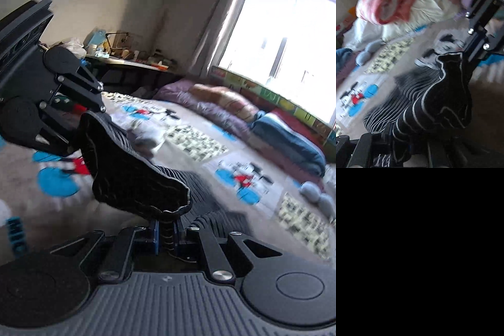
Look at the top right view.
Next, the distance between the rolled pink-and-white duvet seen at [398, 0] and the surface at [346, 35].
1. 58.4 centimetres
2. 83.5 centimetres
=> 2
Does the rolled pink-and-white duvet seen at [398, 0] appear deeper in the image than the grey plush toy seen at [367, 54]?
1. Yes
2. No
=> 2
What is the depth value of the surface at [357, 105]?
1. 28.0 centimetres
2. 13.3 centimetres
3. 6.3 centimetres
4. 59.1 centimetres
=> 4
